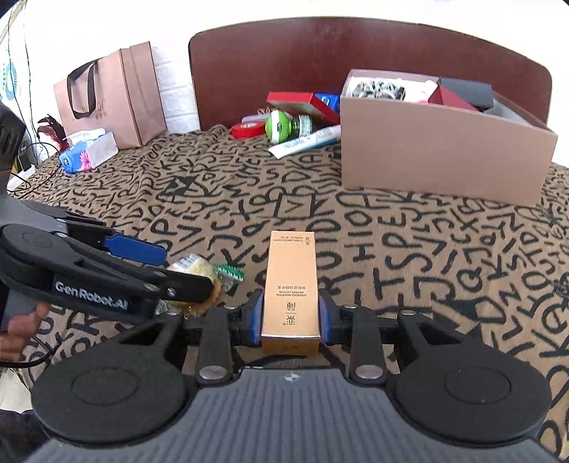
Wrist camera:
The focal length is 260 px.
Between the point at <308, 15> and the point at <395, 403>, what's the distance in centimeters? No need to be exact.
61 cm
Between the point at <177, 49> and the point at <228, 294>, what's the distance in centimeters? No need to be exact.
62 cm
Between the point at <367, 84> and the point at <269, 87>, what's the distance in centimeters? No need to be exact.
25 cm
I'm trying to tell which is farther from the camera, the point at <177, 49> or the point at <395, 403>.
the point at <177, 49>
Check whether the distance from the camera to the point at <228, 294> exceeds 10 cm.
yes
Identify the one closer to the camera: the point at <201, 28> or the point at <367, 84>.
the point at <367, 84>
